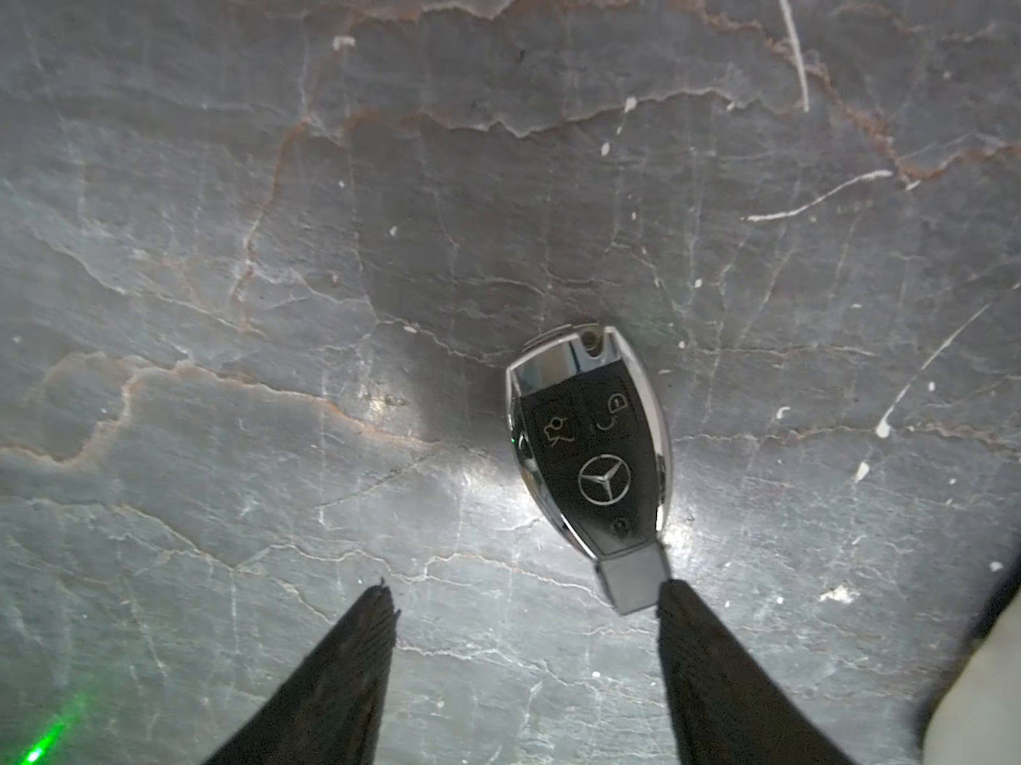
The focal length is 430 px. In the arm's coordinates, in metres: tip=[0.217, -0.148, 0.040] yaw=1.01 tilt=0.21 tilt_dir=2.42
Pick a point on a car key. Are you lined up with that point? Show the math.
Car key: at (588, 429)
Where the gripper would land: (521, 528)
Offset right in the image ≈ 0.014 m
Offset up in the image ≈ 0.037 m
Image right, in the arm's axes = (cos(yaw), sin(yaw)) = (cos(1.01), sin(1.01)) = (0.532, 0.847)
Image up, in the arm's axes = (-sin(yaw), cos(yaw)) = (-0.847, 0.532)
Move = offset right * image right + offset up * image up = 0.014 * (0.532, 0.847) + 0.037 * (-0.847, 0.532) = (-0.024, 0.032) m
New position = tip + move = (0.217, -0.148) + (-0.024, 0.032) = (0.193, -0.116) m
Length of the move = sqrt((-0.024)^2 + 0.032^2) = 0.040 m
Lined up (within 0.02 m)? 0.040 >= 0.02, so no
